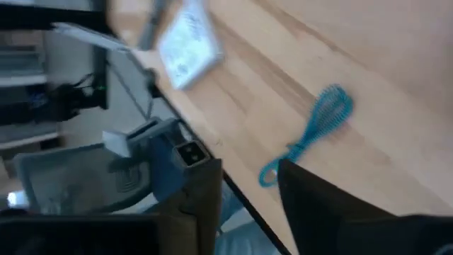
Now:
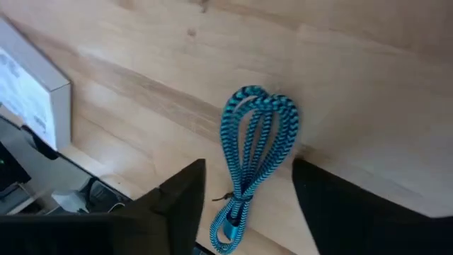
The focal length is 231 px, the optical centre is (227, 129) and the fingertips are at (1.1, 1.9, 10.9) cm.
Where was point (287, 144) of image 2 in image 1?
[339, 120]
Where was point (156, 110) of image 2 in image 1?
[272, 86]
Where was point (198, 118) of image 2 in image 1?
[297, 97]
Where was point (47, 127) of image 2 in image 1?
[187, 73]
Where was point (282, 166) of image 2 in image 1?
[330, 133]
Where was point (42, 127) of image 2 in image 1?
[180, 72]
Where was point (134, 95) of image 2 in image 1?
[263, 74]
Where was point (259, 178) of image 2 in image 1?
[314, 138]
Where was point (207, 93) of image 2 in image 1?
[309, 85]
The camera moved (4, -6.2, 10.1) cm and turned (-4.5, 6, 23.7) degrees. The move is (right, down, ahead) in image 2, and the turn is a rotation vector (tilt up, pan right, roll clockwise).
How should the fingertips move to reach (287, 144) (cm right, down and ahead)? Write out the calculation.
Same point in image 1: (339, 120)
Lens distortion: small
With the camera's turn undone = (339, 120) rotated by (4.5, -6, -23.7) degrees = (296, 65)
Parallax in y = 65 - 144 = -79 px
Pixels from centre = 65 - 129 = -64 px
Depth = (focal length * move down - pixels from centre * move ahead) / parallax = (231 * (-6.2) - (-64) * 10.1) / (-79) = (-1432.2 - (-646.4)) / (-79) = -785.8 / (-79) = 9.9 cm
Right of the camera = (x - centre x) * depth / focal length = (287 - 227) * 9.9 / 231 = 2.6 cm
Down from the camera = (y - centre y) * depth / focal length = (144 - 129) * 9.9 / 231 = 0.6 cm
Offset = (right, down, depth) - fingertips = (2.6, 0.6, 9.9) - (1.1, 1.9, 10.9) = (1.5, -1.3, -1.0) cm
Between the fingers? maybe
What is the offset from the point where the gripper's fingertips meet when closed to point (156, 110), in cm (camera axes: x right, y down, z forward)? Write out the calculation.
Same point in image 1: (272, 86)
Lens distortion: small
With the camera's turn undone = (272, 86) rotated by (4.5, -6, -23.7) degrees = (224, 58)
Parallax in x = 224 - 156 = 68 px
Pixels from centre = 224 - 227 = -3 px
Depth = (focal length * move right - pixels from centre * move ahead) / parallax = (231 * 4 - (-3) * 10.1) / 68 = (924 - (-30.3)) / 68 = 954.3 / 68 = 14.0 cm
Right of the camera = (x - centre x) * depth / focal length = (156 - 227) * 14.0 / 231 = -4.3 cm
Down from the camera = (y - centre y) * depth / focal length = (110 - 129) * 14.0 / 231 = -1.2 cm
Offset = (right, down, depth) - fingertips = (-4.3, -1.2, 14.0) - (1.1, 1.9, 10.9) = (-5.4, -3.1, 3.1) cm
Between the fingers? no
